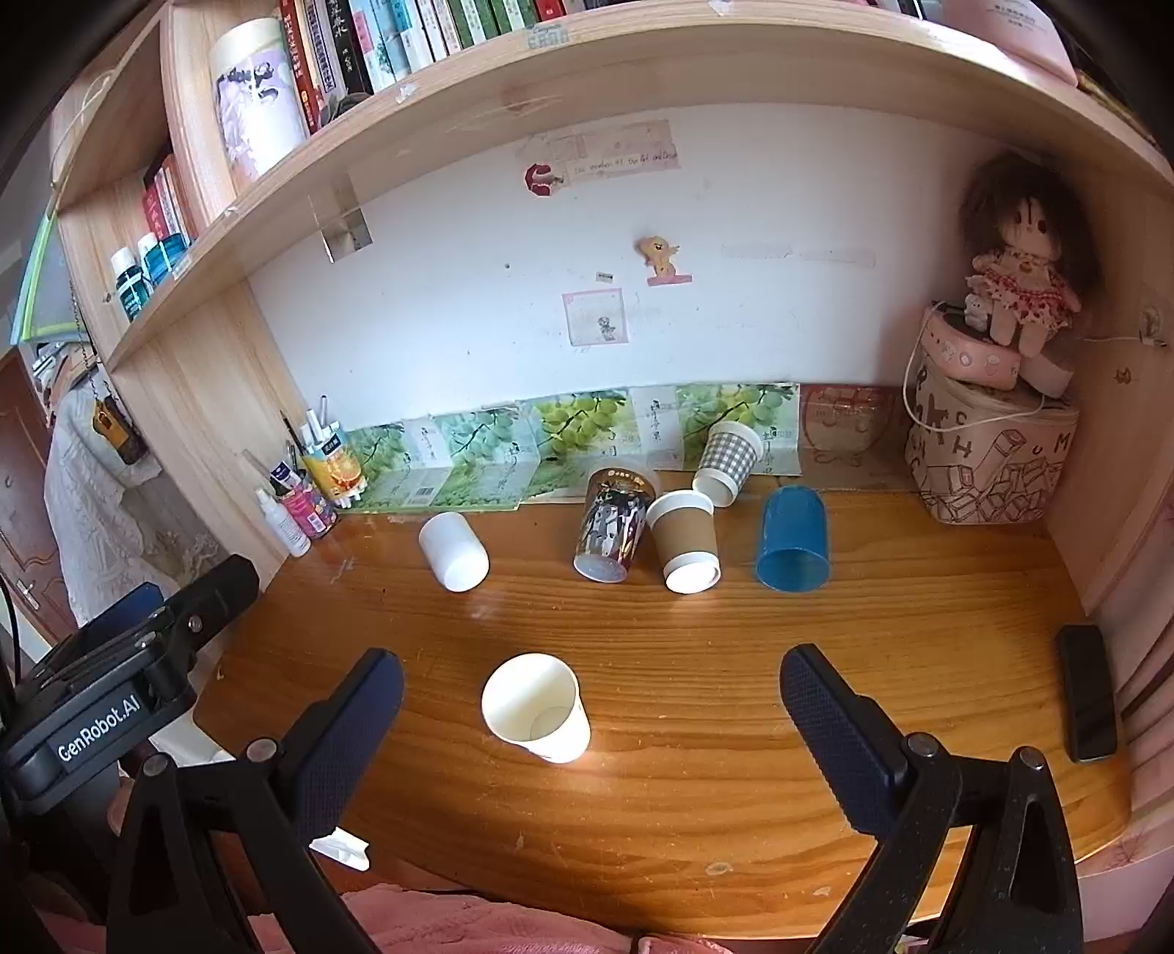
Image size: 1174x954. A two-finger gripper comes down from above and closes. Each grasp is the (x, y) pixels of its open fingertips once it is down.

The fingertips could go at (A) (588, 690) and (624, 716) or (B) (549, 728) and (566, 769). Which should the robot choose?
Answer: B

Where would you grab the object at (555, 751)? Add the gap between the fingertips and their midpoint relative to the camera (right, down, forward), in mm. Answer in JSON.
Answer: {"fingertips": [[550, 714], [575, 775]], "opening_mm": 53, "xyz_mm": [-23, 162, 296]}

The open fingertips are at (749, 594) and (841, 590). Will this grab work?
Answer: No

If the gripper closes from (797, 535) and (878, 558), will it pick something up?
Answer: No

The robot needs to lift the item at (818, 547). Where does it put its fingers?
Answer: [[751, 532], [834, 539]]

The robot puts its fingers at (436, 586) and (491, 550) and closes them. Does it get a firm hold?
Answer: Yes

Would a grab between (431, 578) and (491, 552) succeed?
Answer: Yes

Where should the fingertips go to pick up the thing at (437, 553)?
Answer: [[426, 573], [486, 536]]

